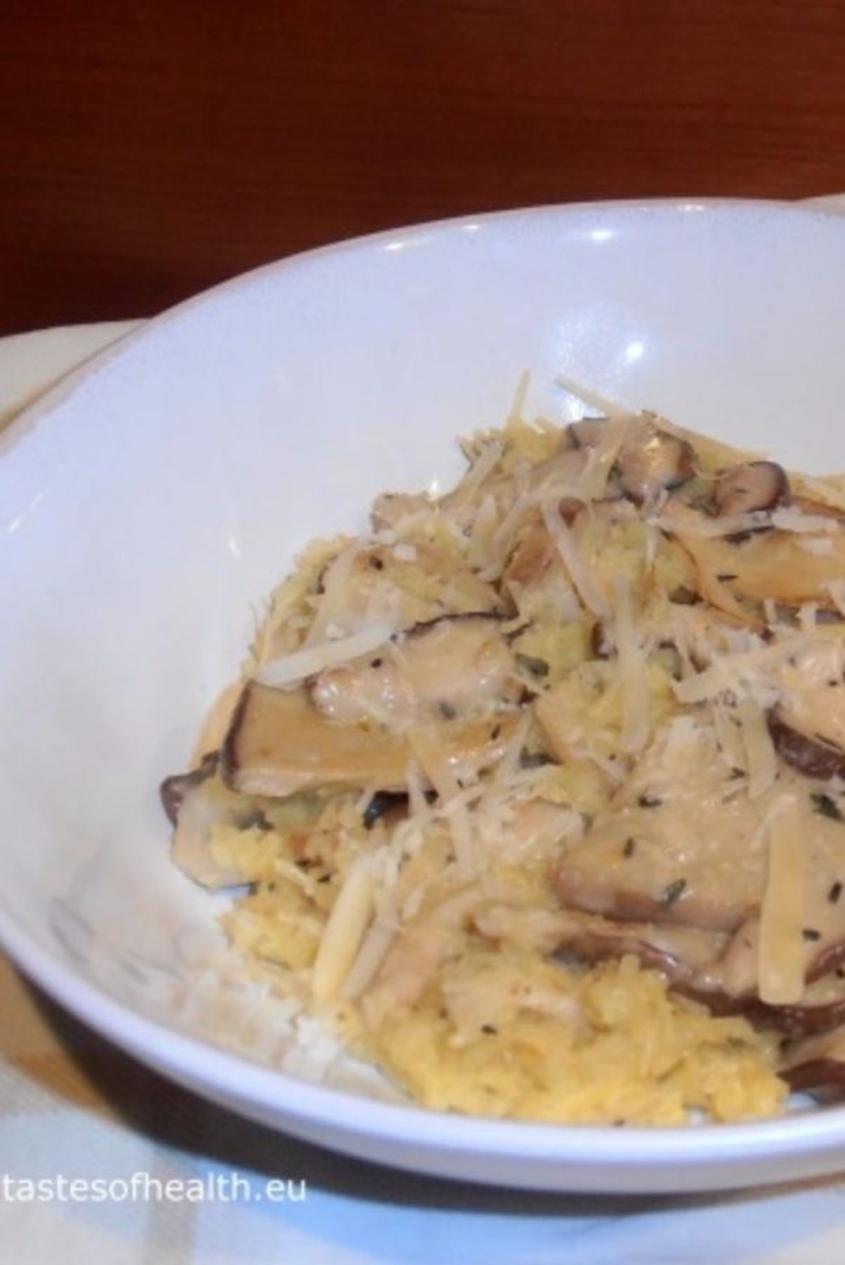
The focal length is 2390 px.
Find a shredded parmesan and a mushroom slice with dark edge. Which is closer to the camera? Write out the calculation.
Shredded parmesan: at (783, 908), depth: about 37.0 cm
Mushroom slice with dark edge: at (333, 749), depth: about 41.0 cm
Depths: 37.0 < 41.0
Closer to the camera: shredded parmesan
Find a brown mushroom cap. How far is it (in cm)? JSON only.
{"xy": [751, 488], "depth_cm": 45.8}
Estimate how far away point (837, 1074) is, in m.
0.362
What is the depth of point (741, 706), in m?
0.399
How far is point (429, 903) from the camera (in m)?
0.386
